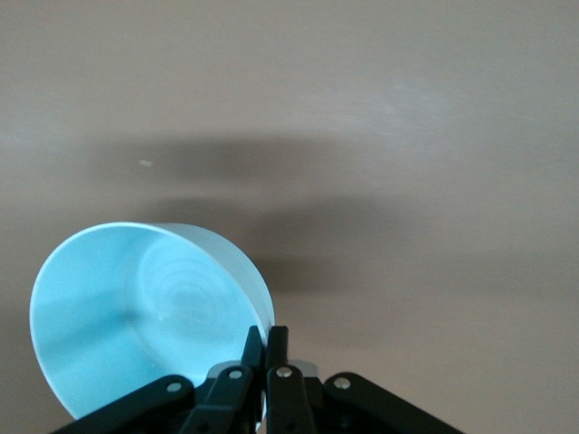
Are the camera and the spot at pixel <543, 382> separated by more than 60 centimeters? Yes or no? no
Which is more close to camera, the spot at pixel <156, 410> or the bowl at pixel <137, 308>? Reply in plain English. Comparing how far the spot at pixel <156, 410> and the bowl at pixel <137, 308> are from the camera, the nearer is the spot at pixel <156, 410>.
